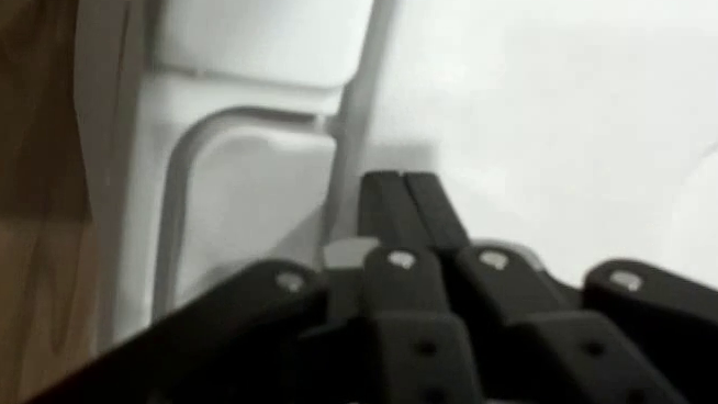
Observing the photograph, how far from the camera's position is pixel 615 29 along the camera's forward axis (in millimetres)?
183

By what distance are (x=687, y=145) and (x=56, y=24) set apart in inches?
23.59

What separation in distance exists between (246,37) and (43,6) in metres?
0.579

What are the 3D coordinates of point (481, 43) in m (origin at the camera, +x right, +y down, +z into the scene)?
(0.025, -0.034, 0.172)

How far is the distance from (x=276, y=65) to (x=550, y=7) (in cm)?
6.1

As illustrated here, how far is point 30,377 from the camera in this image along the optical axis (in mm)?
756

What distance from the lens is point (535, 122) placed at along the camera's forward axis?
0.597 ft

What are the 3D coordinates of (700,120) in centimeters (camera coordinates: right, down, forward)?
(8.0, -2.0, 20.0)

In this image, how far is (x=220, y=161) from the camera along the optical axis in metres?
0.165

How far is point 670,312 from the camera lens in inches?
4.73

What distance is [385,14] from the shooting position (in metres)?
0.164

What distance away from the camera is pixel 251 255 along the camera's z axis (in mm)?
172

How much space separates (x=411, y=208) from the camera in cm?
15.5

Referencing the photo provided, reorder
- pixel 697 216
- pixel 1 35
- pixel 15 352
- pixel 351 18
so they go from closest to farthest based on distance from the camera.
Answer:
1. pixel 351 18
2. pixel 697 216
3. pixel 1 35
4. pixel 15 352

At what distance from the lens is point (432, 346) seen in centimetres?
10.2

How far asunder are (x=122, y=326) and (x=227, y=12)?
0.241 feet

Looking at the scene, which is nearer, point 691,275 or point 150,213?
point 150,213

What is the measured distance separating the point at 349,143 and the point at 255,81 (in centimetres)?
2.4

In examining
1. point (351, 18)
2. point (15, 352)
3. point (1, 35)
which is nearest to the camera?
point (351, 18)

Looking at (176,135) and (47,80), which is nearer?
(176,135)

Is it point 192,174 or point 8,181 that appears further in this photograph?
point 8,181

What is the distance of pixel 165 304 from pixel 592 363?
99mm

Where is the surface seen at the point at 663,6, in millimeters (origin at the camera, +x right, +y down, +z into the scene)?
(67, -44, 187)
